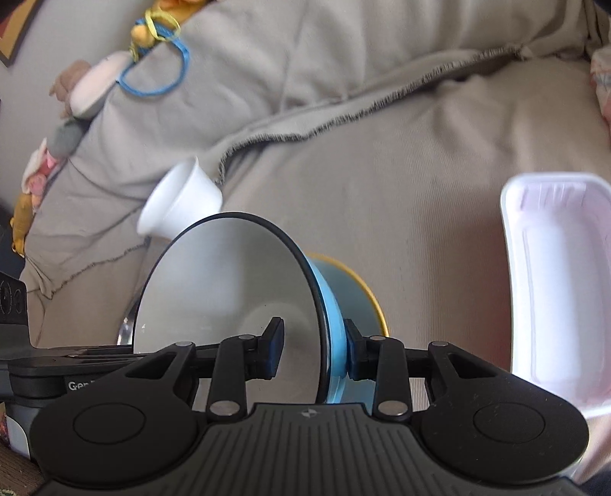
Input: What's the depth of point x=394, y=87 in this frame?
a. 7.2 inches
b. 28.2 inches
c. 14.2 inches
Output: c
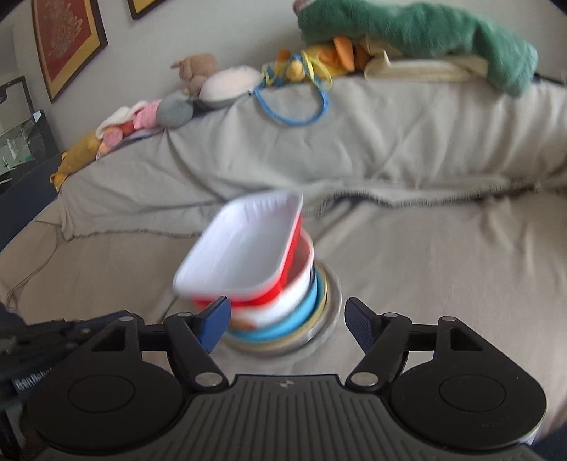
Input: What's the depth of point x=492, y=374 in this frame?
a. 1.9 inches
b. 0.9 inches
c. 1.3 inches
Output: a
